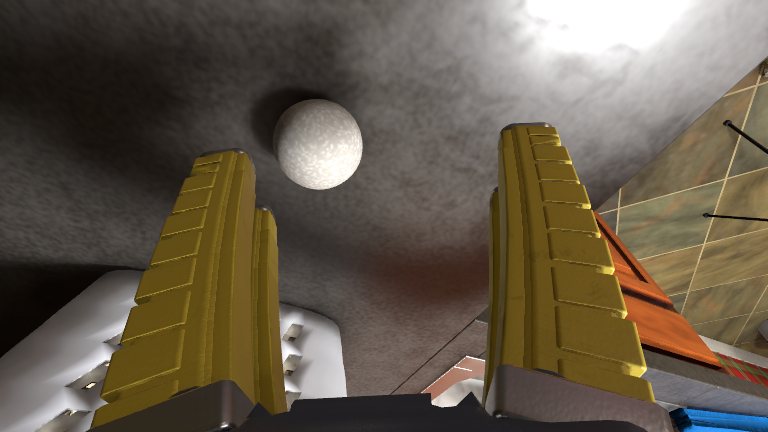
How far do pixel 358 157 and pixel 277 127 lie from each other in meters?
0.058

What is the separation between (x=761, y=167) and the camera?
1.384m

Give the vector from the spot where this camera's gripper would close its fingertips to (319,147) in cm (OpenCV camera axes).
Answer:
(-3.8, -2.9, 6.4)

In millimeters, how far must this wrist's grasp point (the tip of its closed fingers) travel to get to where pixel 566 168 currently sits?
74

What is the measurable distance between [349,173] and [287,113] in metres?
0.057

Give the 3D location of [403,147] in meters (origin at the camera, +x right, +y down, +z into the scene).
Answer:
(0.016, -0.058, 0.276)

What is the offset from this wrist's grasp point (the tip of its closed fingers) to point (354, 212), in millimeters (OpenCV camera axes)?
(-26, 11, 174)

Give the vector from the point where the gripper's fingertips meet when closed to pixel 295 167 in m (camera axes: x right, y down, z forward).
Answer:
(-0.056, -0.018, 0.073)

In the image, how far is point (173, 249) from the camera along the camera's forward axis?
89 mm

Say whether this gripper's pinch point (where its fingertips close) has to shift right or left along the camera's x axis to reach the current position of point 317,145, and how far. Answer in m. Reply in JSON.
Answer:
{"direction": "left", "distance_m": 0.039}

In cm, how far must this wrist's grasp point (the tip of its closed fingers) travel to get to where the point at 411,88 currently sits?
13.0

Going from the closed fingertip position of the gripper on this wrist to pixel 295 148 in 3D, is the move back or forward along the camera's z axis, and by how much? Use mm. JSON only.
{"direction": "forward", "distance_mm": 65}

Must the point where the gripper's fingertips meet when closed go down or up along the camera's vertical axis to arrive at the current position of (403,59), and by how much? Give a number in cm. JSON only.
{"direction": "up", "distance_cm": 9.6}

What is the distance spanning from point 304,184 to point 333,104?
5.8 centimetres

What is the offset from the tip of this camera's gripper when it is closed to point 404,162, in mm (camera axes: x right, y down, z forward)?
(21, -32, 140)

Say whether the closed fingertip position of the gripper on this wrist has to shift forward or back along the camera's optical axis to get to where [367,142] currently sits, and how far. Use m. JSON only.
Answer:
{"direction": "forward", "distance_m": 0.127}

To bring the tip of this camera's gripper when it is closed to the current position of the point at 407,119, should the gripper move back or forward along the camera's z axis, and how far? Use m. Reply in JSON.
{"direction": "forward", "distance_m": 0.115}

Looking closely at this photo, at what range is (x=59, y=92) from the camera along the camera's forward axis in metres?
0.241

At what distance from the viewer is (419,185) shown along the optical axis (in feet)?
0.989

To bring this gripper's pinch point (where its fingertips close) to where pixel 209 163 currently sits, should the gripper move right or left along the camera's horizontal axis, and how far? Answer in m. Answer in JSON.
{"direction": "left", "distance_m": 0.064}
